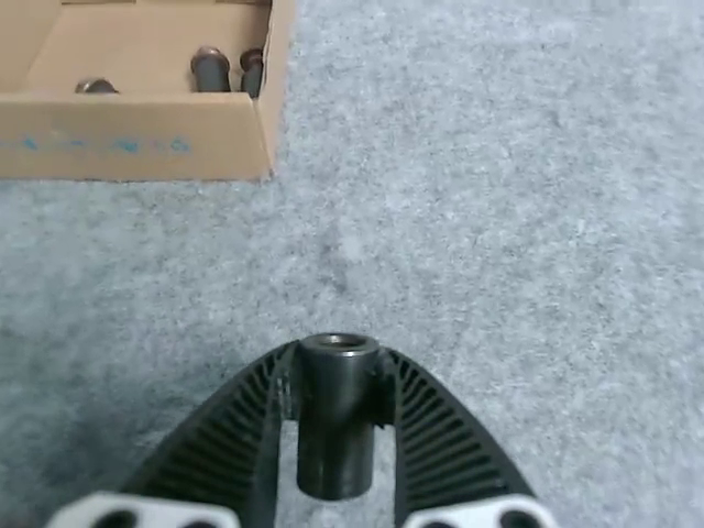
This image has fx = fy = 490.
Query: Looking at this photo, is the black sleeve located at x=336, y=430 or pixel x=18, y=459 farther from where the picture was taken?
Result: pixel x=18, y=459
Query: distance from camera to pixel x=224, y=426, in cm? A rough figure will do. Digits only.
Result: 9
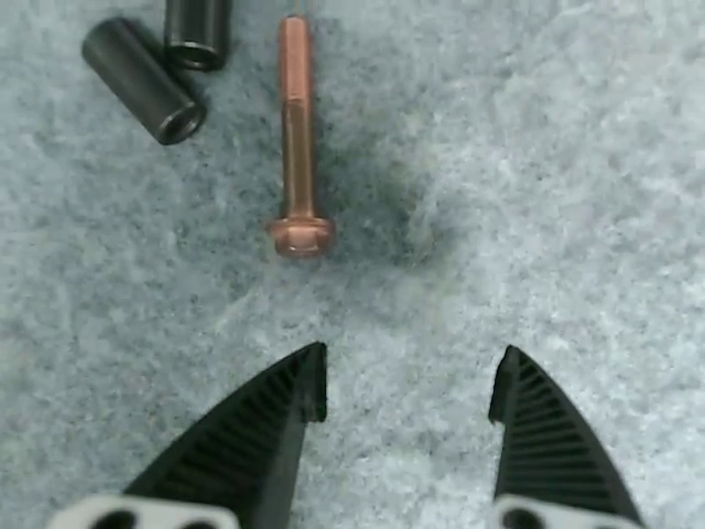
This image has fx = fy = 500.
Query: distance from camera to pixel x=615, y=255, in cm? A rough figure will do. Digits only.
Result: 16
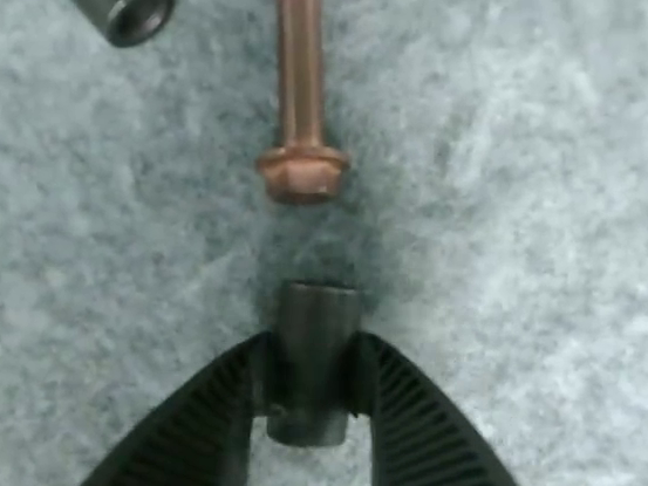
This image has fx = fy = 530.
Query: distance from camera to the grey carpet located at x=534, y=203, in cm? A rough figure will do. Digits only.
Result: 12
